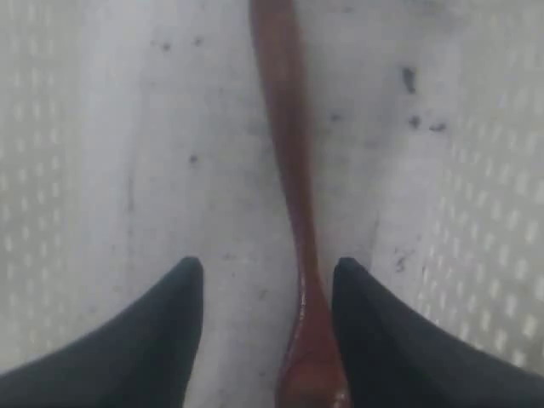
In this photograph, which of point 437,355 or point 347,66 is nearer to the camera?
point 437,355

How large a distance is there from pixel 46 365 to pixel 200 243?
0.354 ft

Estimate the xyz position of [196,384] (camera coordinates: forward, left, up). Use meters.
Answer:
(0.190, 0.033, -0.079)

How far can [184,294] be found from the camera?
0.316 feet

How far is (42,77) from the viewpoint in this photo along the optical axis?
157mm

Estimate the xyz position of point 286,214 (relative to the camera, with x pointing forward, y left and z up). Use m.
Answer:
(0.166, -0.006, -0.004)

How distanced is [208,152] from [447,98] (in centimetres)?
9.0

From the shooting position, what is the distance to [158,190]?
16.6cm

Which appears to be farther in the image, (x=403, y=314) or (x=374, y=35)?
(x=374, y=35)

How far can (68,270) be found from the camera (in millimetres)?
177

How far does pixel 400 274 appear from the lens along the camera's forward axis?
17.1cm

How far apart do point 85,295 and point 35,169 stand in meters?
0.056

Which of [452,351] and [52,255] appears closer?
[452,351]

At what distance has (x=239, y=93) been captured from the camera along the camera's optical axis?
15.4 centimetres

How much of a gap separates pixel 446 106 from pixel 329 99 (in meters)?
0.042

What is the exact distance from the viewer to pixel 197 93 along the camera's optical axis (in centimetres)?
15.5

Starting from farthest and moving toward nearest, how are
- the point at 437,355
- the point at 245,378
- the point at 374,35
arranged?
the point at 245,378, the point at 374,35, the point at 437,355

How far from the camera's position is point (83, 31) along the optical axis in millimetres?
153

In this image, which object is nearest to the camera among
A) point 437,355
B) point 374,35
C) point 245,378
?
point 437,355

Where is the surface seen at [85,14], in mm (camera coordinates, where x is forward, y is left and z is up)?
(151, 68, 69)

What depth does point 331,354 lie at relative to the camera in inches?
6.77

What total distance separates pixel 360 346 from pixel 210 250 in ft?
0.295

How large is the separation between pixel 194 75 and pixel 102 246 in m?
0.080
